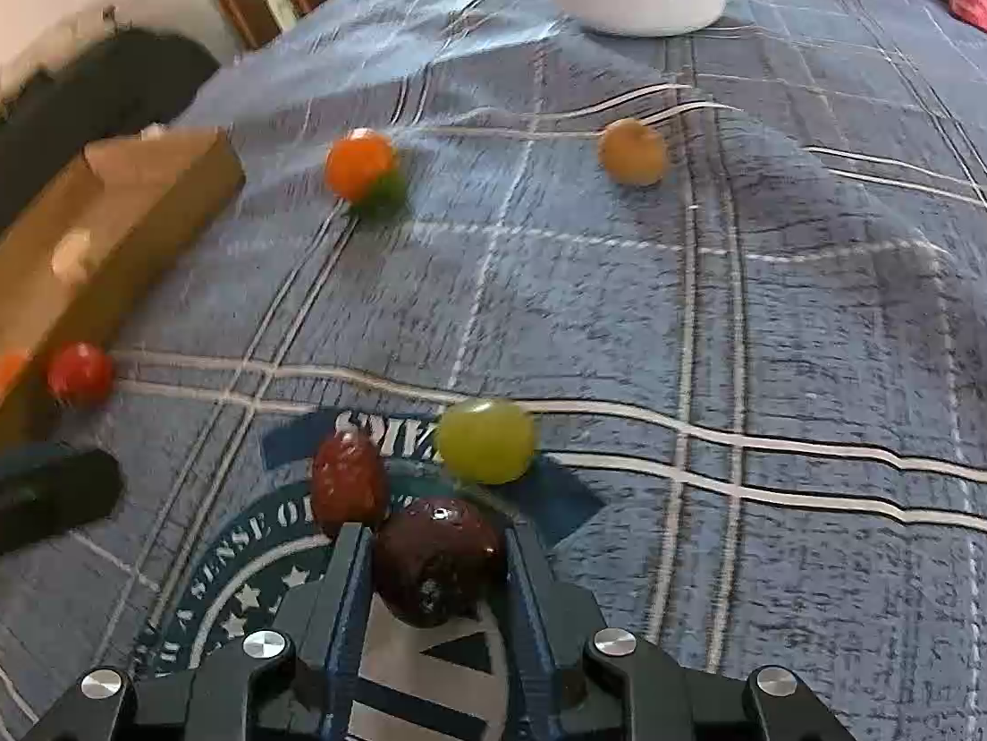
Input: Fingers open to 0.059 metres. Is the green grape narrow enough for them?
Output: Yes
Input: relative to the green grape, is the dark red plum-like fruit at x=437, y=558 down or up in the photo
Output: Down
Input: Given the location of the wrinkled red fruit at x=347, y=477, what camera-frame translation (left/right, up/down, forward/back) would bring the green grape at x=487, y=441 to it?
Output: Left 0.035 metres, down 0.010 metres, forward 0.009 metres
